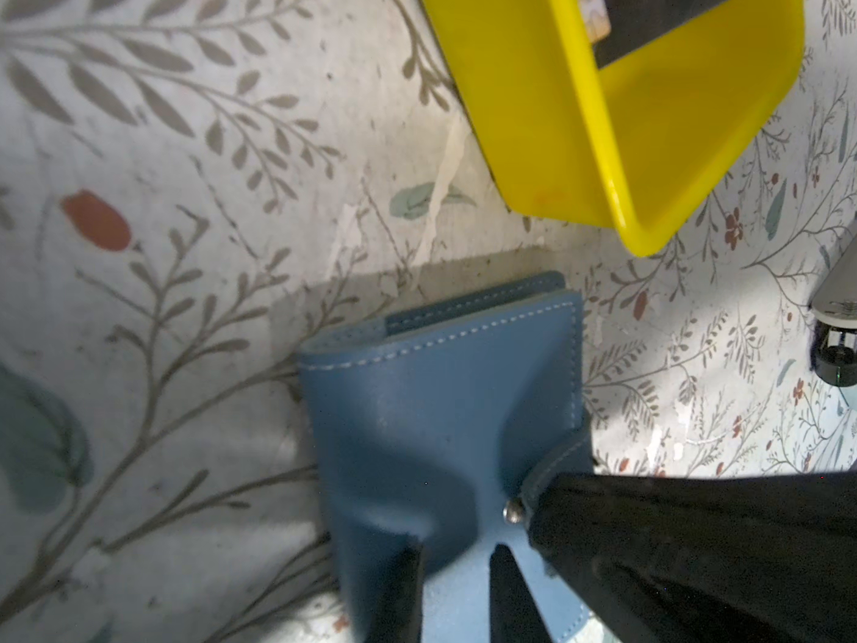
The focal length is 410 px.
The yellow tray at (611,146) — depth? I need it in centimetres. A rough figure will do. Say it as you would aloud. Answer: seven centimetres
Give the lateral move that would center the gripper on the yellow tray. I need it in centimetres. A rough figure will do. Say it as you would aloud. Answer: right three centimetres
